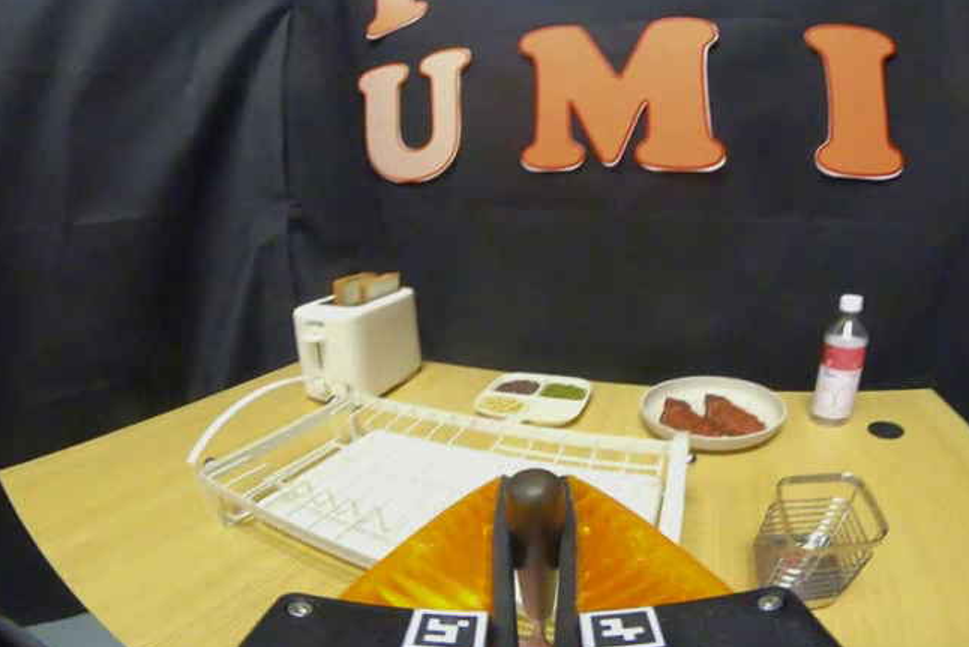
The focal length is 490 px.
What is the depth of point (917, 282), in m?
0.609
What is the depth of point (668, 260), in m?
0.758
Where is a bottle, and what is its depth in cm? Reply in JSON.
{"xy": [840, 361], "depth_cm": 52.6}
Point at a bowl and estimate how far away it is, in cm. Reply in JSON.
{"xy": [713, 415], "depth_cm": 58.8}
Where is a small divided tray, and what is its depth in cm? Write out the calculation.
Pixel: (534, 397)
Opposite edges: (480, 393), (586, 406)
Apparent size = sqrt((586 - 480)**2 + (406 - 393)**2) = 107 px
Physical size ~ 15.4 cm
Depth = focal length * physical size / apparent size = 490 * 15.4 / 107 = 70.5 cm
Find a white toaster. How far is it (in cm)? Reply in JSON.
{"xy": [357, 340], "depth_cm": 62.0}
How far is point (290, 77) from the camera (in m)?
1.001
